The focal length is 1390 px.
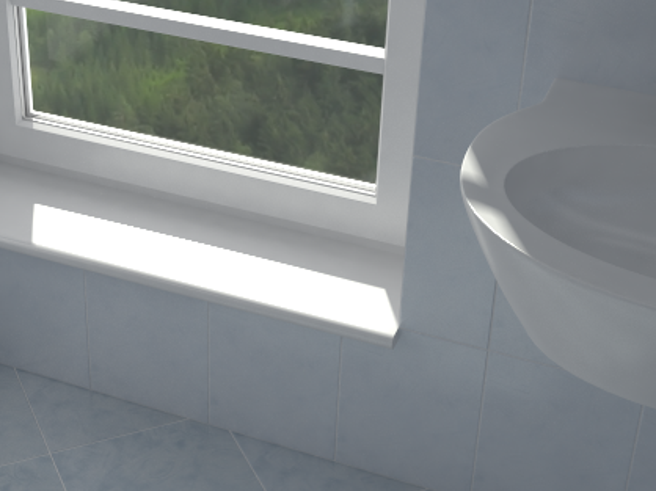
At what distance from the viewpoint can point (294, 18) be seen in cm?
238

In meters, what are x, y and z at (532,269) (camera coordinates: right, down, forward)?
(0.24, 0.03, 1.65)

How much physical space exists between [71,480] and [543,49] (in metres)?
1.15

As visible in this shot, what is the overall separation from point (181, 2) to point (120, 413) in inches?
31.4

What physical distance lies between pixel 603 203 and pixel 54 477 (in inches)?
45.4

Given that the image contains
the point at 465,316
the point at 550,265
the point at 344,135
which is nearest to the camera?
the point at 550,265

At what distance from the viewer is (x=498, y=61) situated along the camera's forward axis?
2.06 meters

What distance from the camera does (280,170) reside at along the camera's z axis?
255 cm

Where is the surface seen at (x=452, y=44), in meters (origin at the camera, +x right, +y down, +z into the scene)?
(0.18, -0.30, 2.07)

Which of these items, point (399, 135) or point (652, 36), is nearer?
point (652, 36)

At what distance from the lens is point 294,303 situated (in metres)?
2.42

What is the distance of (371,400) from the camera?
8.12 ft

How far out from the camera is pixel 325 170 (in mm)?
2517

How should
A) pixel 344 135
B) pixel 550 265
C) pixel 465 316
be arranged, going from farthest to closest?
1. pixel 344 135
2. pixel 465 316
3. pixel 550 265

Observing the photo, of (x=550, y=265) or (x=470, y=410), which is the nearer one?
(x=550, y=265)

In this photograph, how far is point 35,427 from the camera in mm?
2617

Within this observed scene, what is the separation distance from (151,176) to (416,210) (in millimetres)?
629

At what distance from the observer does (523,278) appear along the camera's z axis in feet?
5.52

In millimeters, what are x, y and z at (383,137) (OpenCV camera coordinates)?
(95, -188, 2421)

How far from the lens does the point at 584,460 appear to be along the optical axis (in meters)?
2.38

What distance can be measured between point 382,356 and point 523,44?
25.4 inches

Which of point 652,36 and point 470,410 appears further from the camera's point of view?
point 470,410

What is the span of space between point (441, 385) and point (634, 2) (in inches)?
30.2
